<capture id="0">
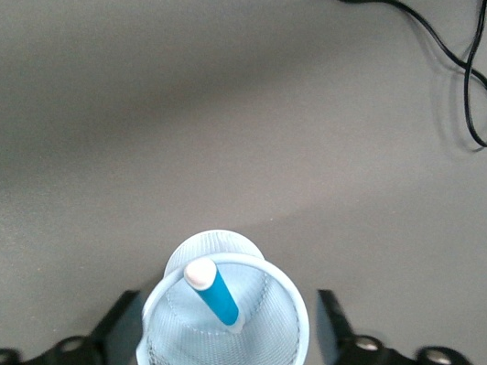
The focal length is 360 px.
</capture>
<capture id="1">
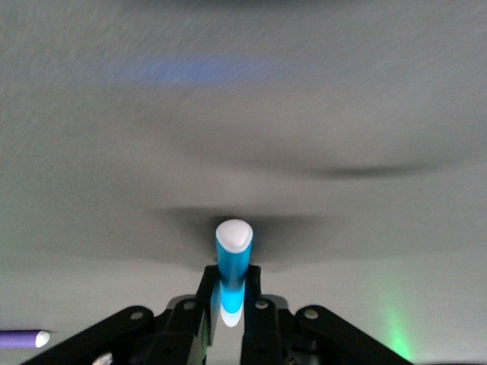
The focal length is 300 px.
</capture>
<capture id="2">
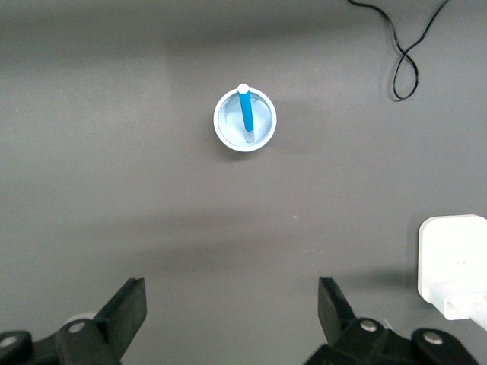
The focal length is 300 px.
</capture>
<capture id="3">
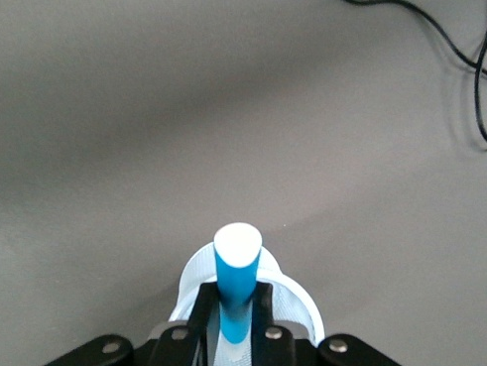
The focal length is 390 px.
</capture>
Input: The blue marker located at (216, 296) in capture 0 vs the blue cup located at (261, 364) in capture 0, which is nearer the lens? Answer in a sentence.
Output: The blue marker is closer.
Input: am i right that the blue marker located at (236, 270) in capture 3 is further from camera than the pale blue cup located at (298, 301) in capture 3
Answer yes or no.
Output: no
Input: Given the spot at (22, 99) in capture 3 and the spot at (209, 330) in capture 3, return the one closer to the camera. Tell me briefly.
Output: The spot at (209, 330) in capture 3.
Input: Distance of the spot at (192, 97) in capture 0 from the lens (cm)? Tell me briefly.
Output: About 27.5 cm from the camera.
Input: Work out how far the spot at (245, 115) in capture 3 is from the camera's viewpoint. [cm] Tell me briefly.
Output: Approximately 30.2 cm.
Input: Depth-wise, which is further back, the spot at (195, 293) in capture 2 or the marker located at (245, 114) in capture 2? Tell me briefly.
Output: The spot at (195, 293) in capture 2, I'd say.
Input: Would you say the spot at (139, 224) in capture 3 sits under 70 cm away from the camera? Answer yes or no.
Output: yes
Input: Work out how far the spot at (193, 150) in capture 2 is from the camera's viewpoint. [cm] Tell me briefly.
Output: 53.3 cm or so.
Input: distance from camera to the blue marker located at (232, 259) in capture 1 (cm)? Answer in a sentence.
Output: Its depth is about 12.5 cm.
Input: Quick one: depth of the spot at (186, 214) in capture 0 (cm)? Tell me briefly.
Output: 27.4 cm, roughly.
